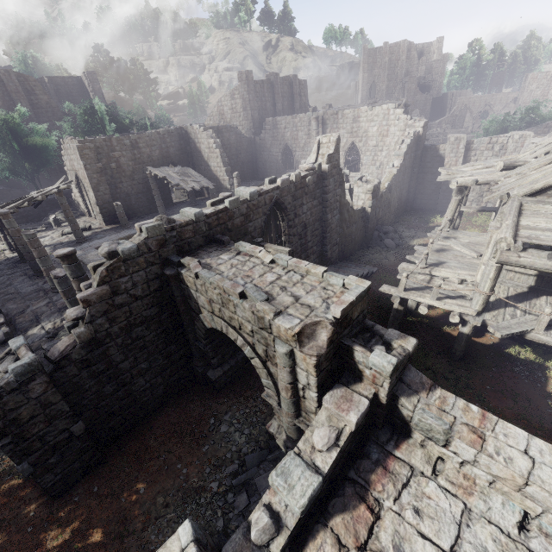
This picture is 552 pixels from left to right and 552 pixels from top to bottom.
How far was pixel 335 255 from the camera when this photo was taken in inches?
656

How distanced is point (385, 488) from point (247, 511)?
3611 mm

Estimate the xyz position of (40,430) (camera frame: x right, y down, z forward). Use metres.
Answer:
(-5.65, 3.71, 6.61)

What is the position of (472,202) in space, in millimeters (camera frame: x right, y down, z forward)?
(17740, -6667, 24953)

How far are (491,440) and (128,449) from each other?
9384 millimetres

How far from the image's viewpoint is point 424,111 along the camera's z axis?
223 feet

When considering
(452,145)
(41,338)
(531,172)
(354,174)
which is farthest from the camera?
(354,174)

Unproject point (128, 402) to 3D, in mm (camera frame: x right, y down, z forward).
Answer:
(-4627, 3952, 8633)

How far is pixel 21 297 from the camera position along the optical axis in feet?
48.3

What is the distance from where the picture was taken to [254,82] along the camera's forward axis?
33.2 m

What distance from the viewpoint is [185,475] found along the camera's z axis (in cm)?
767

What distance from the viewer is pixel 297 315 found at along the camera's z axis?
5695 millimetres

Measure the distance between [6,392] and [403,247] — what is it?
67.4 feet

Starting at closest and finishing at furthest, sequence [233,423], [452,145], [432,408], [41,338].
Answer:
1. [432,408]
2. [233,423]
3. [41,338]
4. [452,145]

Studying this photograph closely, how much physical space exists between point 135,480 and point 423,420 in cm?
768

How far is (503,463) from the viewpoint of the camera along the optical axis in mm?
4742

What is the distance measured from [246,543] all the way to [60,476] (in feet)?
19.3

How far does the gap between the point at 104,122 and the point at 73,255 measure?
31.8m

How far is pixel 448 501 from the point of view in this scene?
5.02m

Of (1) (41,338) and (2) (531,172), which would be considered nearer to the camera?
(2) (531,172)

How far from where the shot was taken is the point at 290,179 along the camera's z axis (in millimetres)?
12078

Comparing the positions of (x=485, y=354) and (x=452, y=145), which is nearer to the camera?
(x=485, y=354)

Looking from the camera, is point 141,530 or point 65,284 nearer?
point 141,530
